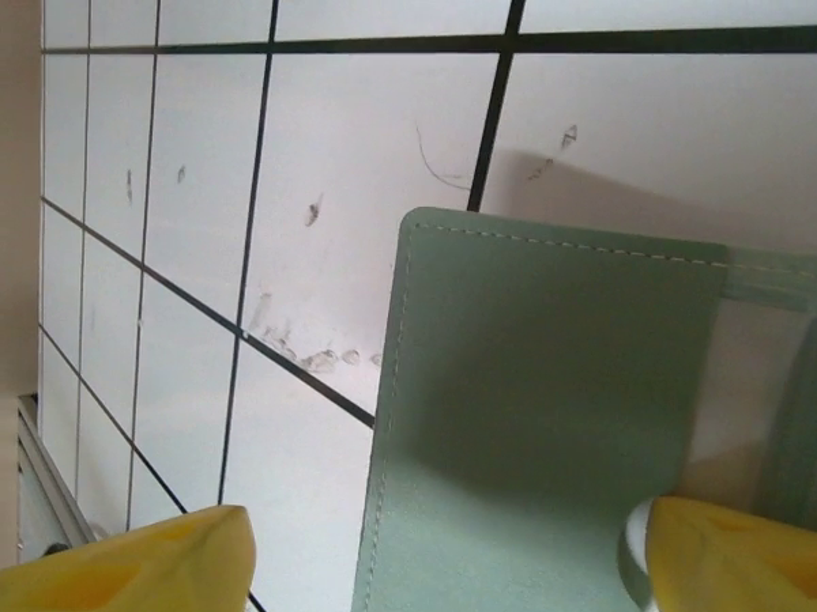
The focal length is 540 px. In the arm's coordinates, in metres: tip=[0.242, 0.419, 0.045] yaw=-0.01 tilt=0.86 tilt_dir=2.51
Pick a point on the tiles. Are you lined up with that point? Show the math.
Tiles: pixel (368, 163)
Spot straight below the gripper: (475, 518)
Offset right in the picture ≈ -0.052 m
Offset up in the picture ≈ 0.080 m
Picture right, in the arm's axes = (cos(yaw), sin(yaw)) = (cos(-0.01), sin(-0.01)) = (1.000, -0.010)
Picture up, in the arm's axes = (-sin(yaw), cos(yaw)) = (0.010, 1.000)
Move = offset right × picture right + offset up × picture up = -0.052 × (1.000, -0.010) + 0.080 × (0.010, 1.000) = (-0.051, 0.081) m
Target = tip + move = (0.242, 0.419) + (-0.051, 0.081) = (0.191, 0.500) m
Length of the move = √((-0.051)² + 0.081²) = 0.096 m
Lined up (within 0.02 m)? 0.096 ≥ 0.02, so no
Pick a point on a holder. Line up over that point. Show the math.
Holder: pixel (545, 420)
Spot straight below the gripper: (475, 518)
Offset right in the picture ≈ 0.013 m
Offset up in the picture ≈ 0.019 m
Picture right, in the arm's axes = (cos(yaw), sin(yaw)) = (cos(-0.01), sin(-0.01)) = (1.000, -0.010)
Picture up, in the arm's axes = (-sin(yaw), cos(yaw)) = (0.010, 1.000)
Move = offset right × picture right + offset up × picture up = 0.013 × (1.000, -0.010) + 0.019 × (0.010, 1.000) = (0.013, 0.019) m
Target = tip + move = (0.242, 0.419) + (0.013, 0.019) = (0.255, 0.438) m
Length of the move = √(0.013² + 0.019²) = 0.023 m
Already lined up (within 0.02 m)? 0.023 ≥ 0.02, so no
